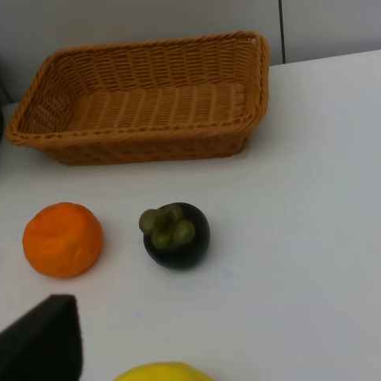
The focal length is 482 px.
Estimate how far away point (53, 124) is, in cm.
61.4
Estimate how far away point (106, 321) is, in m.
0.430
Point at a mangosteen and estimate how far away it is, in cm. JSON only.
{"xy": [175, 234], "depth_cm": 42.1}
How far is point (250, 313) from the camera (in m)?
0.416
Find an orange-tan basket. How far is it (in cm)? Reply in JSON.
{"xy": [139, 99], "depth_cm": 66.7}
